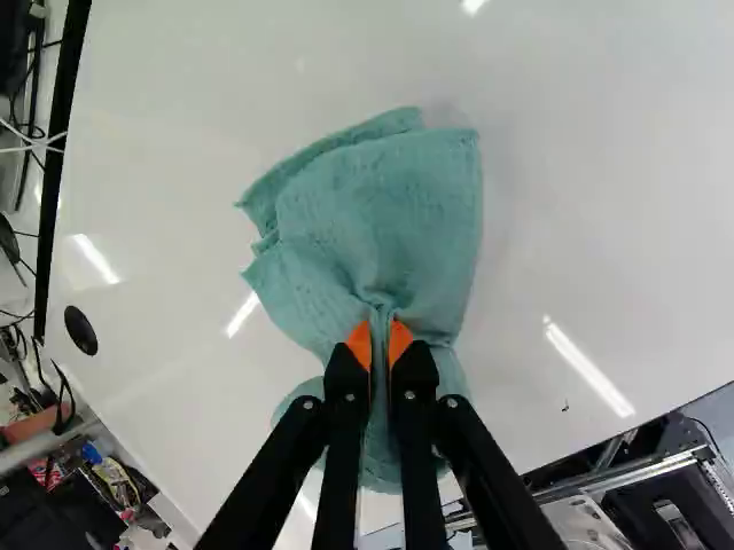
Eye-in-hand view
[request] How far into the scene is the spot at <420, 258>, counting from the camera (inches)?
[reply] about 6.5 inches
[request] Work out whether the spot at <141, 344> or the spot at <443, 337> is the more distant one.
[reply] the spot at <141, 344>
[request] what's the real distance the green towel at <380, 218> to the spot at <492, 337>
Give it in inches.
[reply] about 4.6 inches
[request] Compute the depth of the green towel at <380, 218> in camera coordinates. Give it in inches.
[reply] about 6.5 inches
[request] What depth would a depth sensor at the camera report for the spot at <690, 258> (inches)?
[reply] about 5.8 inches
